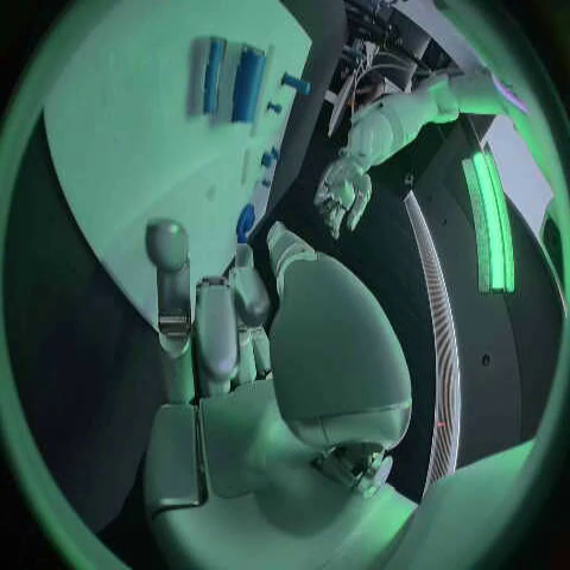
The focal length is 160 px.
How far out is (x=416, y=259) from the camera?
169.8cm

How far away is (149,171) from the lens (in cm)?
8.1

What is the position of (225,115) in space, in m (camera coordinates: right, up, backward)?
(-0.056, 0.138, -0.122)

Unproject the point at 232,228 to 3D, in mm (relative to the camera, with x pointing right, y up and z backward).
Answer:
(-89, 83, -281)

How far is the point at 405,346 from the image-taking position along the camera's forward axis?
3.581 feet

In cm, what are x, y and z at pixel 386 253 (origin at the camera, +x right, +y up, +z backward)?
(113.4, 26.8, -147.7)

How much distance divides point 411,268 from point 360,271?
96.7 centimetres

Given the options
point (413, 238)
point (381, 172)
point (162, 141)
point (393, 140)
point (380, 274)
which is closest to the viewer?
point (162, 141)

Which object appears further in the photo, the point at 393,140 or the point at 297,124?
the point at 297,124

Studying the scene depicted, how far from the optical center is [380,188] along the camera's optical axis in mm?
2192

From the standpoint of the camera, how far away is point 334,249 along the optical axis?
125.6 centimetres

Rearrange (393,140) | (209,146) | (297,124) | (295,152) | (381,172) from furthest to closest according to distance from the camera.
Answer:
(381,172) > (295,152) > (297,124) > (393,140) > (209,146)

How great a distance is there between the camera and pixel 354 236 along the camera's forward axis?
1.40 meters

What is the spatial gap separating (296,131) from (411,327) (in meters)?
1.60

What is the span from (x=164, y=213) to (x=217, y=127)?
0.281 ft

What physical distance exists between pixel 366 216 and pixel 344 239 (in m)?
0.55

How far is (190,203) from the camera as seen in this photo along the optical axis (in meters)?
0.14

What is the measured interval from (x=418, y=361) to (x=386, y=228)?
1.29m

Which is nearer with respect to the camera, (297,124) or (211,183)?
(211,183)

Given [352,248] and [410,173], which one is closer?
[352,248]

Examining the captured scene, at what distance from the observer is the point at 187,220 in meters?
0.15

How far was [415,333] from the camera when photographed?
118.1cm

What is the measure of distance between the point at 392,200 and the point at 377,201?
2.120 feet
